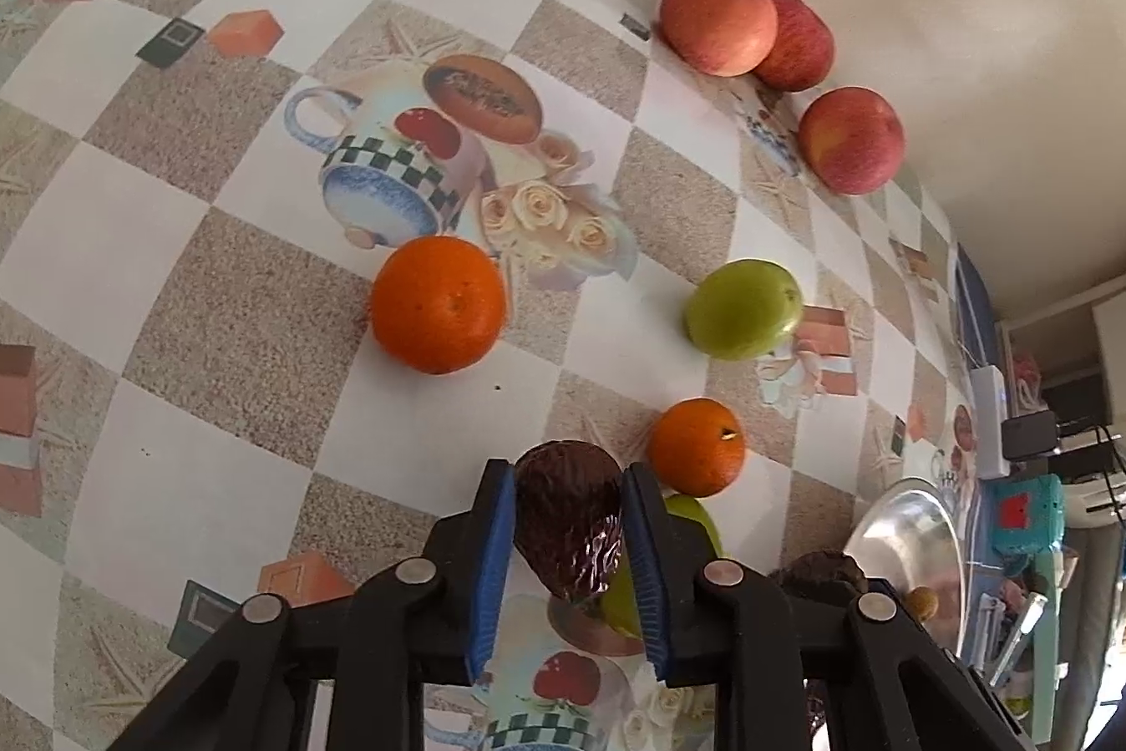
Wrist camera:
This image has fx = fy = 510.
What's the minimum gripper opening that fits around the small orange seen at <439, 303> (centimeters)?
3.7 centimeters
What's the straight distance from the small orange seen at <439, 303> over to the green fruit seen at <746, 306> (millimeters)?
111 millimeters
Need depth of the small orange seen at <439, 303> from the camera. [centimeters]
13.1 centimeters
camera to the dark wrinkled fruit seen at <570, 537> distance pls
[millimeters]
120 millimeters
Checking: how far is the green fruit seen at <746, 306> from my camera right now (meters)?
0.180 meters
